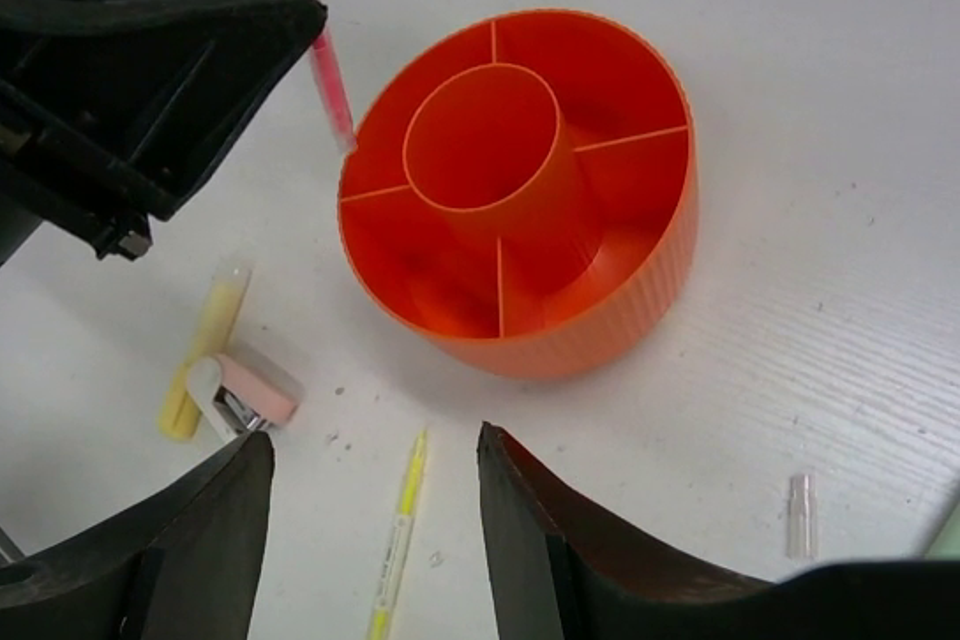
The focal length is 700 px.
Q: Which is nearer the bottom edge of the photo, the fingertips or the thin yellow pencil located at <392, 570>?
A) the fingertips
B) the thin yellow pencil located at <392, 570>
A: B) the thin yellow pencil located at <392, 570>
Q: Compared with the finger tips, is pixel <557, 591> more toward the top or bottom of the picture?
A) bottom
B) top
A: A) bottom
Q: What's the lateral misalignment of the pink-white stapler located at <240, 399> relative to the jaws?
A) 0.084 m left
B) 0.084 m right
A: A) 0.084 m left
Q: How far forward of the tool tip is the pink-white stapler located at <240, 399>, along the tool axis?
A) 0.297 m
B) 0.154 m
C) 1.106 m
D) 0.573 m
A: B) 0.154 m
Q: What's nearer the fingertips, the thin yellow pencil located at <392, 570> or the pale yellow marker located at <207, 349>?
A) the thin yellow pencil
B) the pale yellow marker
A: A) the thin yellow pencil
